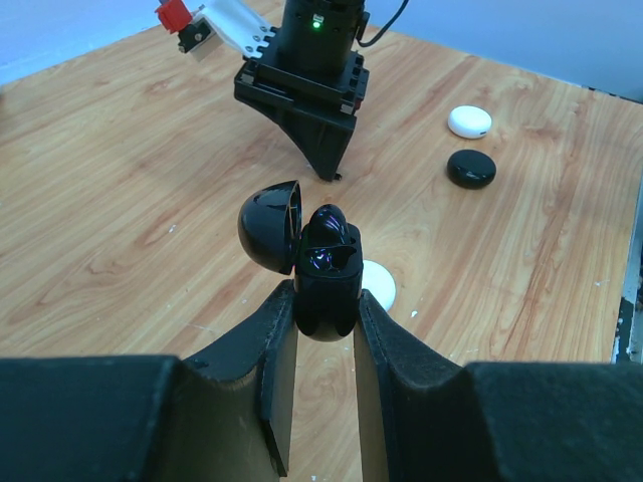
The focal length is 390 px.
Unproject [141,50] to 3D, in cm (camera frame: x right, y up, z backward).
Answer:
(-27.1, 28.1, -56.3)

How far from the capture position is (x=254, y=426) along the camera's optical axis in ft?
0.210

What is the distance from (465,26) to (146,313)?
691 mm

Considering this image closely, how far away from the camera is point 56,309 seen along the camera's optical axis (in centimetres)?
28.7

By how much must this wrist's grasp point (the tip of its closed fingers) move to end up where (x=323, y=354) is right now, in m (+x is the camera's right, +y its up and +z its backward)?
(-0.003, -0.059, -0.125)

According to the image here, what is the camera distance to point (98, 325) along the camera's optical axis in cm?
28.0

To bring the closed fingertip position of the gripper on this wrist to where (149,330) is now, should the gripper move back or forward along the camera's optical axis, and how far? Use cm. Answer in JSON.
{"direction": "forward", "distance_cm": 13.1}

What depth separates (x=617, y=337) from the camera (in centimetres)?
29.5

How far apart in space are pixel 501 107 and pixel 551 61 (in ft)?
0.758

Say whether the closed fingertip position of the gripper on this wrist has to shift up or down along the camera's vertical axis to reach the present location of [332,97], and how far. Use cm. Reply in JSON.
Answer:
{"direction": "up", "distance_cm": 13.2}

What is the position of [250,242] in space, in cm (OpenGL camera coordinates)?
(-2.2, 0.1, -11.1)

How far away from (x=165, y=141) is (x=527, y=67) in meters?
0.603

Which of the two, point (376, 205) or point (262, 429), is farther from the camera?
point (376, 205)

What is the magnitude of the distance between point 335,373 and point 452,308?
10.6 cm

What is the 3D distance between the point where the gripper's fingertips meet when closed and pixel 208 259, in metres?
0.201

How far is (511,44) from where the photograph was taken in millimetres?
656

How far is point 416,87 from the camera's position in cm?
53.0

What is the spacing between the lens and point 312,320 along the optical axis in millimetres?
117

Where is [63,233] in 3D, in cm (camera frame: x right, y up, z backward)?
(-22.8, 1.0, -33.5)

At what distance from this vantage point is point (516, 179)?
41.3 centimetres

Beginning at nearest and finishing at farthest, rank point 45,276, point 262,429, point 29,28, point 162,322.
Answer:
point 262,429, point 162,322, point 45,276, point 29,28

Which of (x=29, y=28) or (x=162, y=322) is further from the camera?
(x=29, y=28)

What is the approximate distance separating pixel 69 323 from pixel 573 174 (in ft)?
1.623

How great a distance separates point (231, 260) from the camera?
1.066 ft

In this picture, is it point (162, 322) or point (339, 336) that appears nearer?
point (339, 336)

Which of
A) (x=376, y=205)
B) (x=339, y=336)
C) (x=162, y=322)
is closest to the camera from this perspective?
(x=339, y=336)

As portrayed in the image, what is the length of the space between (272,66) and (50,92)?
1.171ft
